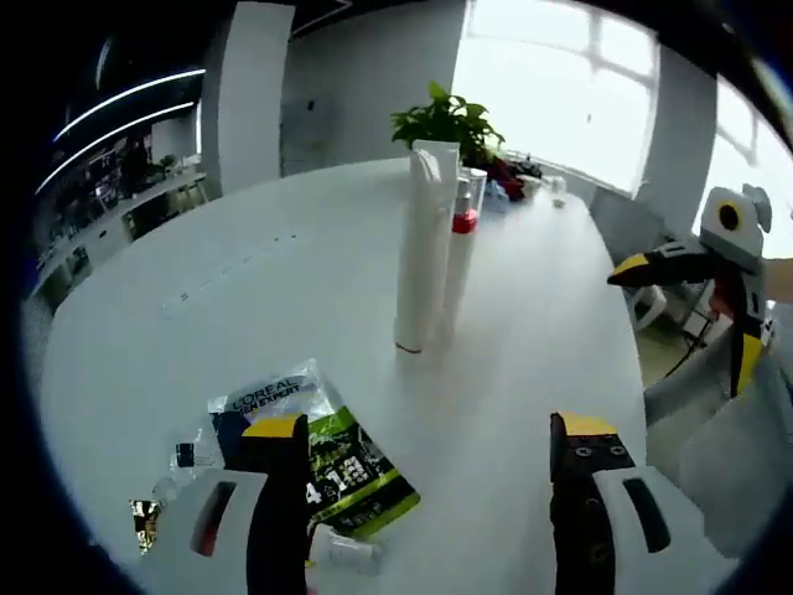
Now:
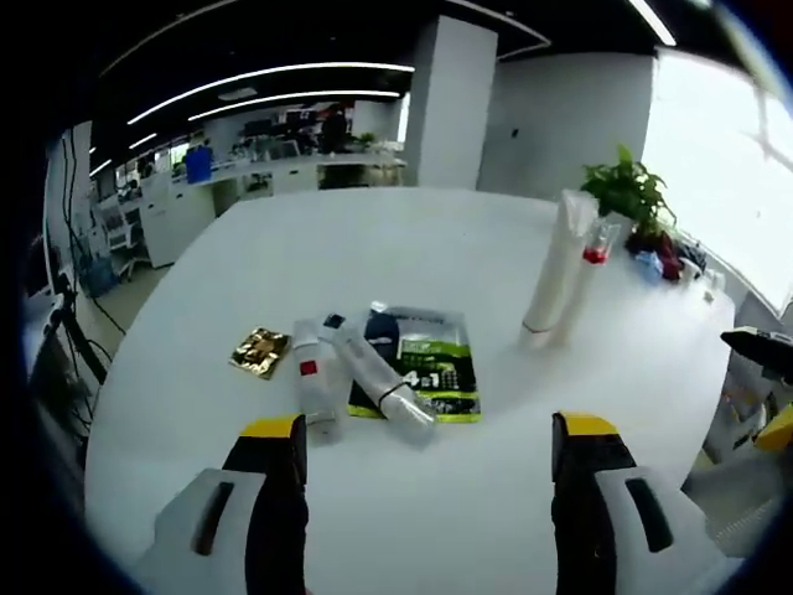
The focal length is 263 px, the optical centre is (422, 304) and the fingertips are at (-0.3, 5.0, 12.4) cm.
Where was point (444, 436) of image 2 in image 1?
[392, 542]
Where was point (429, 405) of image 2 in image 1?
[355, 525]
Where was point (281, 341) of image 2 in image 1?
[154, 514]
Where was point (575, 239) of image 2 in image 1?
[438, 211]
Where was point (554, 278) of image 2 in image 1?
[421, 270]
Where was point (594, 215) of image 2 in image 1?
[456, 172]
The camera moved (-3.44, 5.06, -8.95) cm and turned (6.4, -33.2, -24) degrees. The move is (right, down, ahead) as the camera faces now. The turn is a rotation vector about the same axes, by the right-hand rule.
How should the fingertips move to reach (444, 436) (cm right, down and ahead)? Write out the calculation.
In image 1: (392, 542)
Lens distortion: too large to triangulate
Depth ≈ 19.9 cm
Right of the camera ≈ 1.8 cm
Down from the camera ≈ 11.0 cm
Offset = (right, down, depth) - fingertips = (1.8, 11.0, 19.9) - (-0.3, 5.0, 12.4) = (2.1, 6.0, 7.5) cm
Between the fingers? no
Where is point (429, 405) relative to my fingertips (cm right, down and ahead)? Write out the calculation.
In image 1: (355, 525)
Lens distortion: too large to triangulate
Depth ≈ 21.2 cm
Right of the camera ≈ 0.6 cm
Down from the camera ≈ 8.6 cm
Offset = (right, down, depth) - fingertips = (0.6, 8.6, 21.2) - (-0.3, 5.0, 12.4) = (0.9, 3.6, 8.8) cm
Between the fingers? no
